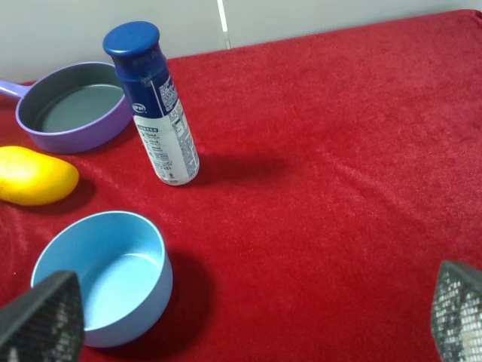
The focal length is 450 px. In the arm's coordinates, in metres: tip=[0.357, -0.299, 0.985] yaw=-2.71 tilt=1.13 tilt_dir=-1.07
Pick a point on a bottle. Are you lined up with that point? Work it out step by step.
Bottle: pixel (154, 106)
Spot straight below the gripper: below the image
Error right in the image ≈ -0.103 m
Error up in the image ≈ 0.278 m
Image right, in the arm's axes = (cos(yaw), sin(yaw)) = (cos(-2.71), sin(-2.71)) = (-0.908, -0.418)
Image up, in the arm's axes = (-sin(yaw), cos(yaw)) = (0.418, -0.908)
Move = error right * image right + error up * image up = -0.103 * (-0.908, -0.418) + 0.278 * (0.418, -0.908) = (0.210, -0.209) m
Goal = tip + move = (0.357, -0.299) + (0.210, -0.209) = (0.567, -0.508) m
Length of the move = sqrt(0.210^2 + (-0.209)^2) = 0.296 m
Lined up (within 0.02 m)? 0.296 >= 0.02, so no
